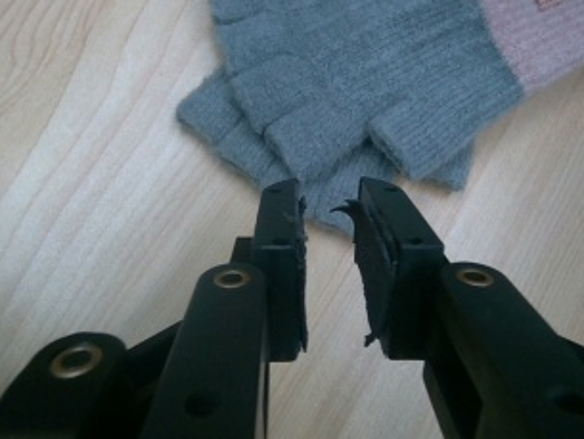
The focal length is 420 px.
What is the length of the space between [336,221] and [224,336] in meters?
0.106

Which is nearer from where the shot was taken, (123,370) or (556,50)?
(123,370)

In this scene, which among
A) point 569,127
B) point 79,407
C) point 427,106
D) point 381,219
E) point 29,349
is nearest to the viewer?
point 79,407

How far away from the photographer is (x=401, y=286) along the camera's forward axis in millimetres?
77

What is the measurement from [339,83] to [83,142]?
0.351 ft

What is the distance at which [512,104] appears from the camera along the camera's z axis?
16.7cm

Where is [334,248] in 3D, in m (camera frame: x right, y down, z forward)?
(0.017, 0.012, 0.167)

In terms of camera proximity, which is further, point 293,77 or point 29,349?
point 293,77

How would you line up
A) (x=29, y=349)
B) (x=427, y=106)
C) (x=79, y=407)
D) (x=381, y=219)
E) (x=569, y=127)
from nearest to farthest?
(x=79, y=407) → (x=381, y=219) → (x=29, y=349) → (x=427, y=106) → (x=569, y=127)

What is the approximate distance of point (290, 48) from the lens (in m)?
0.178

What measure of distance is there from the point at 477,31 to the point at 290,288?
15.1cm

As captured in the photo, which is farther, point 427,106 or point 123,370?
point 427,106

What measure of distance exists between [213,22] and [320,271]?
12.0 cm

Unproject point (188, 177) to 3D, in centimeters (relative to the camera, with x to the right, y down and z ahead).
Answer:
(-4.1, -1.7, 16.8)

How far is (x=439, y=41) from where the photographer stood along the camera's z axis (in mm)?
176

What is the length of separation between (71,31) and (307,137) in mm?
112

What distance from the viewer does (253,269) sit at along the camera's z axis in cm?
8.1

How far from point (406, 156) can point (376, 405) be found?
0.095 m

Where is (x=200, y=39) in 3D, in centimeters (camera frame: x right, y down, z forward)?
(-4.0, -7.9, 18.4)

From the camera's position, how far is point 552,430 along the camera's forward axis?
46mm

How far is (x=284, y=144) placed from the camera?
0.528ft

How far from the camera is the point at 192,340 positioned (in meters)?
0.063

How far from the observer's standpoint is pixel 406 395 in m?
0.156
